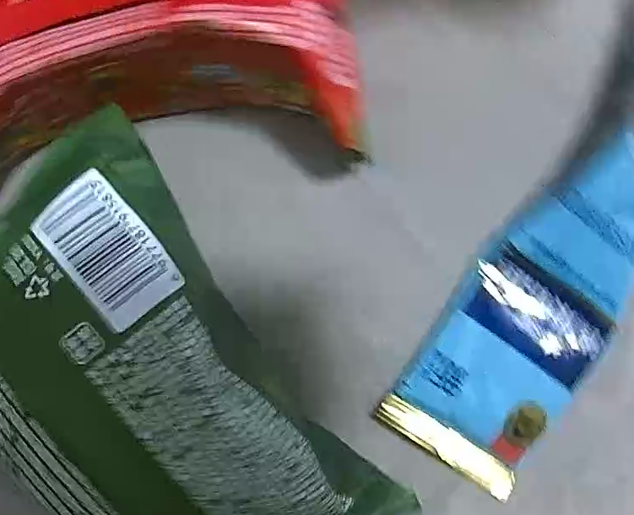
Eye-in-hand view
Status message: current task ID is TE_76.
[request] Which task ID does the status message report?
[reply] TE_76
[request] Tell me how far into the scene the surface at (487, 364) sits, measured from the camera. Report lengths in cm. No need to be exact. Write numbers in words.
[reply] Eleven centimetres.
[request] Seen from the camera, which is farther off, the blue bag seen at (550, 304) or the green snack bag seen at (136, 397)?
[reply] The blue bag.
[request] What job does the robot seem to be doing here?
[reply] Probably picking up or sorting packaged items.
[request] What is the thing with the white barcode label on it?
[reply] It looks like a green plastic package, probably a snack bag, seen from its printed back.
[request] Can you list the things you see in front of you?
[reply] I see a green package, a red package and a blue package with a gold end, all on a grey surface.
